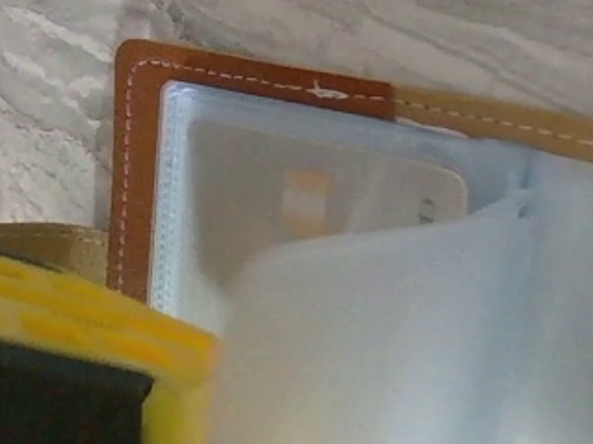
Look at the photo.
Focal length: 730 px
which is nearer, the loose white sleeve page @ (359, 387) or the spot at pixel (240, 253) The loose white sleeve page @ (359, 387)
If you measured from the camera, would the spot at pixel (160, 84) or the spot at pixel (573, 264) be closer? The spot at pixel (573, 264)
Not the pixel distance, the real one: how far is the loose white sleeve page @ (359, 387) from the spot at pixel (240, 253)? Approx. 0.042 m
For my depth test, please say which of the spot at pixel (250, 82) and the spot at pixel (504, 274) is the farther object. The spot at pixel (250, 82)
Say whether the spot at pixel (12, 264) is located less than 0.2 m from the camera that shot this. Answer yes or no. Yes
